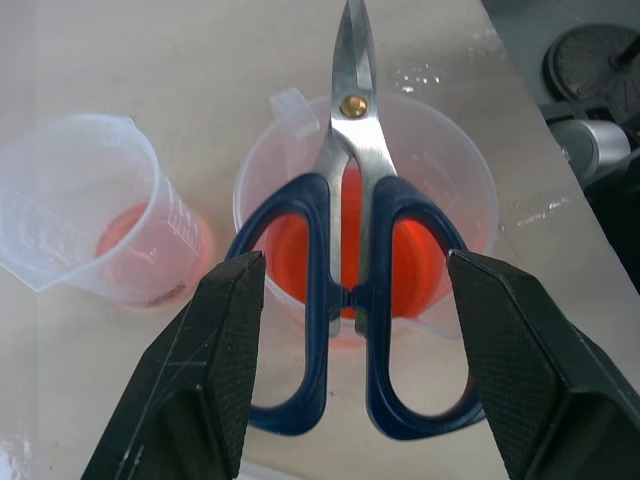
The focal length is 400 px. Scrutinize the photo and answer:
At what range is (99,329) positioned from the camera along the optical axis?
211mm

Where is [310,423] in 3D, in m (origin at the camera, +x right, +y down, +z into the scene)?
(-0.002, 0.042, 0.088)

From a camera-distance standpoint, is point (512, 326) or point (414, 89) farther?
point (414, 89)

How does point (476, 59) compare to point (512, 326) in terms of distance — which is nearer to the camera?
point (512, 326)

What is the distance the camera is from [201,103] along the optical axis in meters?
0.265

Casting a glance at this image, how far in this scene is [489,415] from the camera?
0.077m

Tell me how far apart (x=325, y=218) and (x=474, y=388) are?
0.183 feet

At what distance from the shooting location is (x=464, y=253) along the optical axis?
0.300 ft

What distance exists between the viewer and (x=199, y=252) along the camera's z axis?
211 mm

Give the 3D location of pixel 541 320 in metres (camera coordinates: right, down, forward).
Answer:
(0.037, 0.013, 0.065)

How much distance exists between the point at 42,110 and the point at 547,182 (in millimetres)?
337

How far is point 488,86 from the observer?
0.262 metres

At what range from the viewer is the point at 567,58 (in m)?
0.906

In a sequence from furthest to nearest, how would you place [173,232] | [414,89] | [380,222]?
[414,89] > [173,232] > [380,222]

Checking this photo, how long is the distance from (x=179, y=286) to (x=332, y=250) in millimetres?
134

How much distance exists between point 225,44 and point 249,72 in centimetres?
3.4

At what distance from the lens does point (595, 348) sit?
0.201ft

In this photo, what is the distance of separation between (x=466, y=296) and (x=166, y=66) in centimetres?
27.4

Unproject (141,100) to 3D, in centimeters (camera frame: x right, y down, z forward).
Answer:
(-12.4, -9.7, 26.8)

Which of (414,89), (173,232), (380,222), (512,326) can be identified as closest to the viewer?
(512,326)

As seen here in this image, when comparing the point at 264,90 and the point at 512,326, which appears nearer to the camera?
the point at 512,326

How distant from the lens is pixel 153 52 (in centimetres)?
28.2
